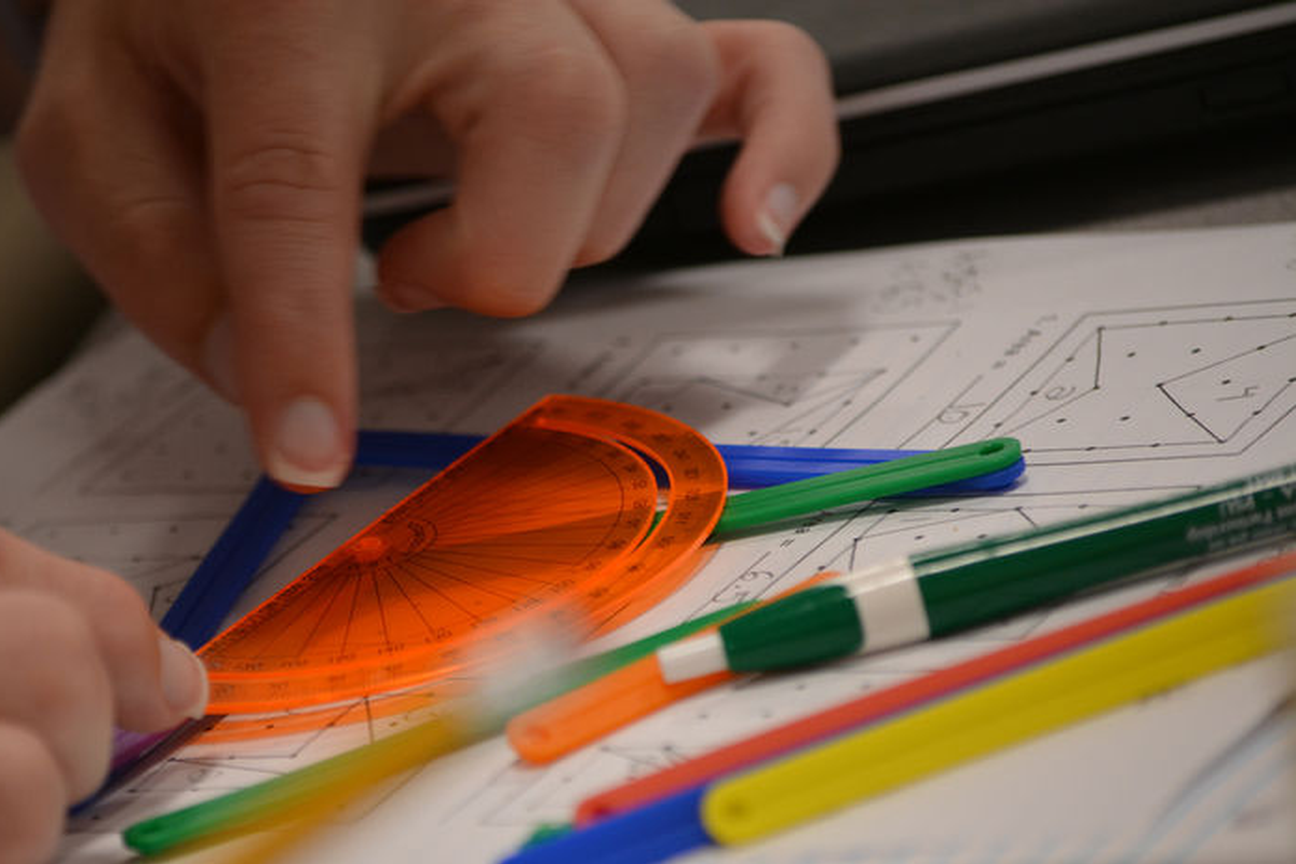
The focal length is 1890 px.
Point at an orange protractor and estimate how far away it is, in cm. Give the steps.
Position in the image: (483, 557)
Edge pixels: (211, 699), (710, 445)
Span in pixels = √((710 − 211)² + (699 − 445)²) = 560 px
True span ≈ 8.0 cm
Depth = focal length × true span ÷ span in pixels = 1890 × 8.0 ÷ 560 = 27.0 cm
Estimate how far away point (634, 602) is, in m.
0.255
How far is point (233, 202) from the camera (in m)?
0.271
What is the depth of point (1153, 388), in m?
0.269
